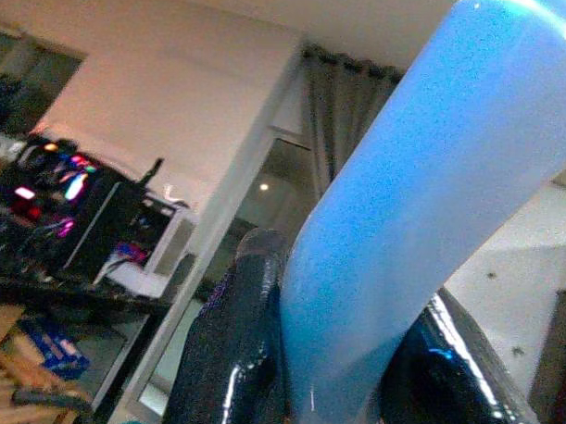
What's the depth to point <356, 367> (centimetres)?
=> 6.4
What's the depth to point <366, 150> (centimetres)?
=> 6.0
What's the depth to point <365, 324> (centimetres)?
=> 6.0
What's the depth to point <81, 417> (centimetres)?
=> 99.1
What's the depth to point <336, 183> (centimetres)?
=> 6.3
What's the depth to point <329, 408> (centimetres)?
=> 6.7
